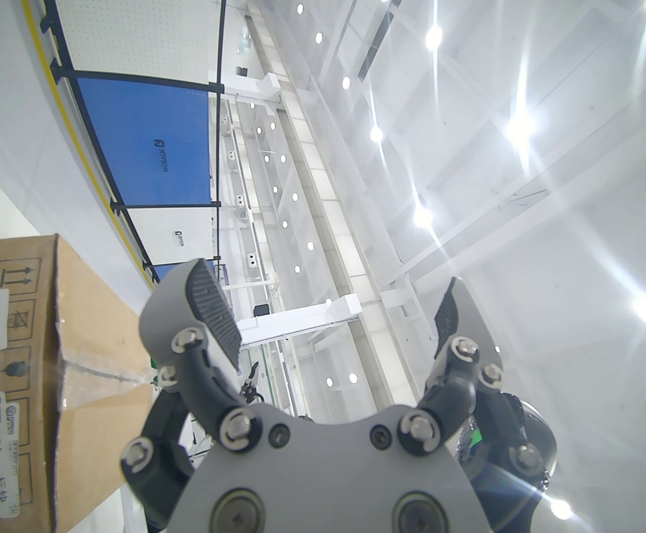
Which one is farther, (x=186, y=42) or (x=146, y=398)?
(x=186, y=42)

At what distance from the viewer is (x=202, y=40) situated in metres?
1.62

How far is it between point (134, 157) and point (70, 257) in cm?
275.3

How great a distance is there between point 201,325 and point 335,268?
20.825 ft

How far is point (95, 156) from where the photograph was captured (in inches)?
84.24

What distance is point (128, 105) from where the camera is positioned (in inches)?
71.47

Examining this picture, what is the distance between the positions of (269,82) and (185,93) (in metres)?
6.32

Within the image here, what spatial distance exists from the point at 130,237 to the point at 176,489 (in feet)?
13.22

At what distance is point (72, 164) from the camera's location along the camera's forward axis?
1.75 metres

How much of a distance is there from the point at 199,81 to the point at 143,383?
2327mm

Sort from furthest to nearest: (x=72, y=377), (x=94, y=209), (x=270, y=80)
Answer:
(x=270, y=80) → (x=94, y=209) → (x=72, y=377)

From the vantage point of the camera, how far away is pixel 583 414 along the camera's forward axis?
9.327ft

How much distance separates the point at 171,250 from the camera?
3533mm

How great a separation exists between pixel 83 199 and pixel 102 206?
43.2cm

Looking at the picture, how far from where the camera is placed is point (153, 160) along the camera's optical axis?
2.27 m

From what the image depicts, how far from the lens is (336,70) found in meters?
6.20

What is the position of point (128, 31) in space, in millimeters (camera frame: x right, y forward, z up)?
(-1359, 1438, 1584)

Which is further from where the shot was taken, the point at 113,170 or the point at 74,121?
the point at 113,170

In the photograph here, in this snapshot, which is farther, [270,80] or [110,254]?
[270,80]

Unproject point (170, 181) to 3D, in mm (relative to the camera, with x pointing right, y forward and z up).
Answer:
(-1720, 2530, 918)

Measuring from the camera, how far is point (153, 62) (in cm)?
163.4

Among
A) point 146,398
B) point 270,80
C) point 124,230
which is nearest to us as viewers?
point 146,398

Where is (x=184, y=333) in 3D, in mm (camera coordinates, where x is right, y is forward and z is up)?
(-54, 88, -25)
